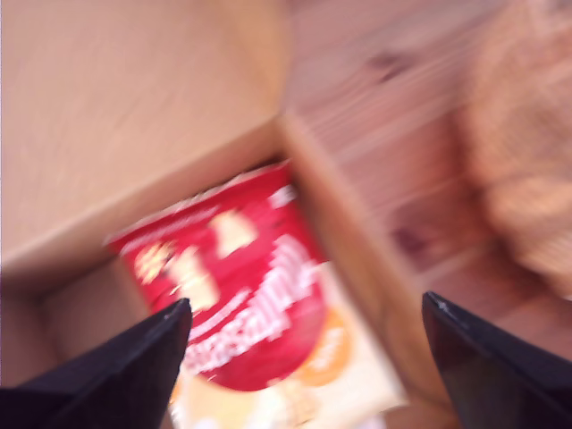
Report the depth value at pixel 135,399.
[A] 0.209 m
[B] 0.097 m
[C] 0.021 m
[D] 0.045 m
B
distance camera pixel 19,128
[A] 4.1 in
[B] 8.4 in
B
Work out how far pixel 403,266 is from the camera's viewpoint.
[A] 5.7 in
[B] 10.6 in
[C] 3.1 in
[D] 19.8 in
B
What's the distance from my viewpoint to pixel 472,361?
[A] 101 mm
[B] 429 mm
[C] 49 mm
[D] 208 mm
A
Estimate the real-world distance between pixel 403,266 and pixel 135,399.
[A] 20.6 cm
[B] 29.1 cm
A
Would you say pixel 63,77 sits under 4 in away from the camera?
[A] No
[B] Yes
A
